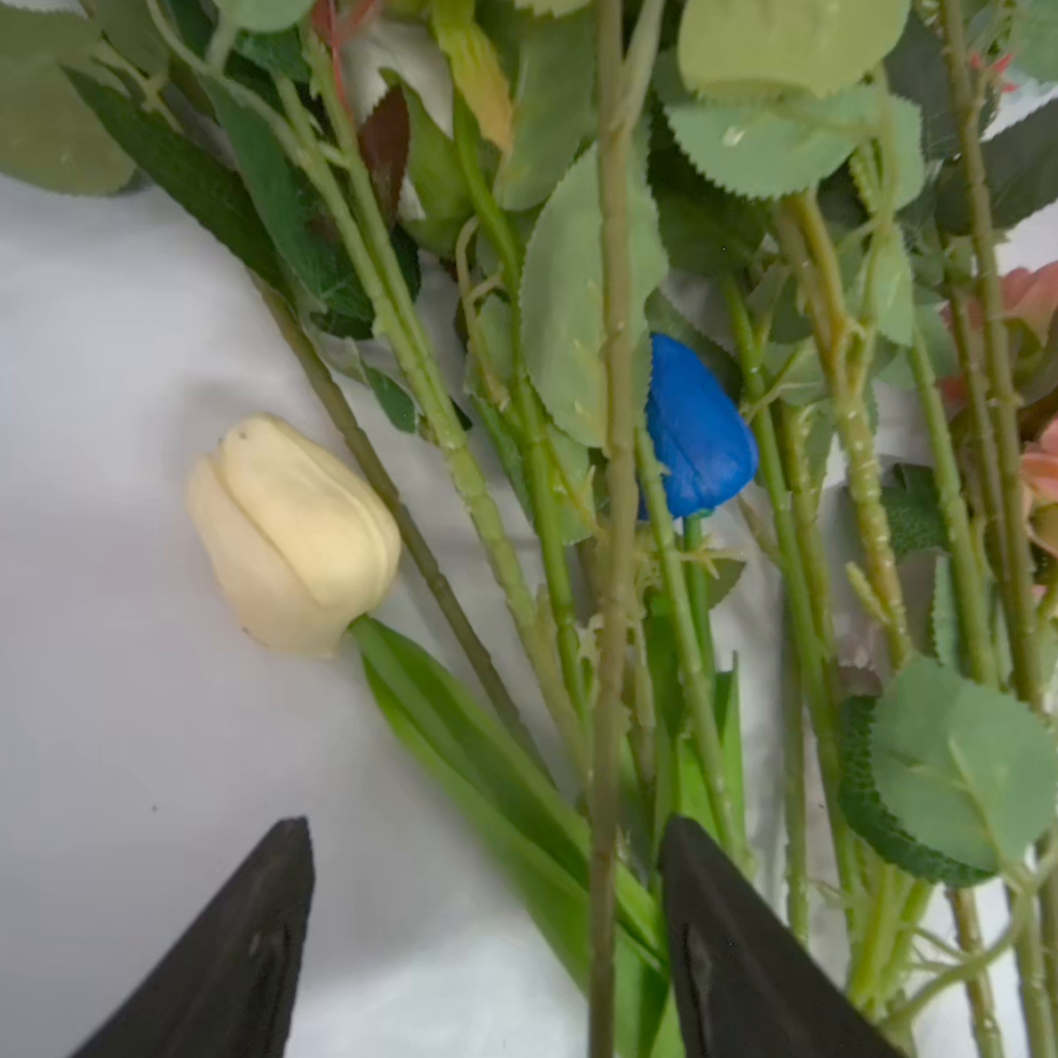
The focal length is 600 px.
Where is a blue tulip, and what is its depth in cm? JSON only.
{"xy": [696, 442], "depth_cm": 13.2}
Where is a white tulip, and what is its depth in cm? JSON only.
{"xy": [291, 539], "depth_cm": 10.0}
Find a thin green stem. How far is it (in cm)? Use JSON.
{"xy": [605, 811], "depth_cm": 9.4}
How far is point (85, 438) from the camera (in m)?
0.126
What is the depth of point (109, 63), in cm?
11.8
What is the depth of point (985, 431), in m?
0.152
